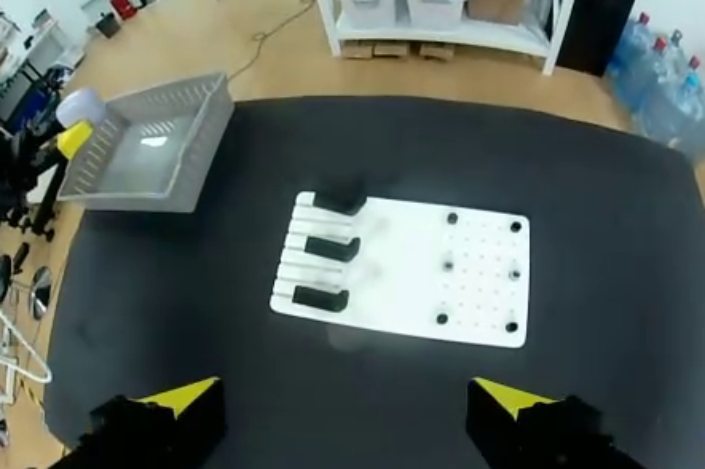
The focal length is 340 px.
Q: What is the true length of the white board @ <428, 276>, not its size in pixels? Tell me briefly.
A: It's about 29.5 cm long.
